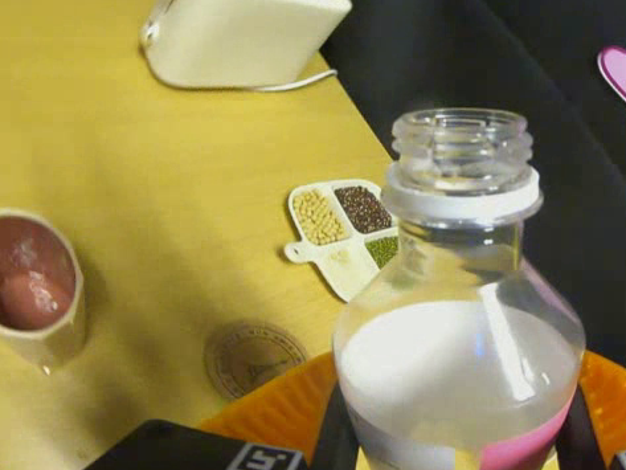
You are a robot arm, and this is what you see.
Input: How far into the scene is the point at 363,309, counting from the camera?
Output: About 4.2 inches
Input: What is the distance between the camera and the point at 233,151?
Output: About 18.3 inches
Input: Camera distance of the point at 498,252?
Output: About 3.3 inches
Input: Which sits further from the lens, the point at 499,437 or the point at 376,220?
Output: The point at 376,220
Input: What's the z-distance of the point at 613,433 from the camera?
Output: About 3.0 inches
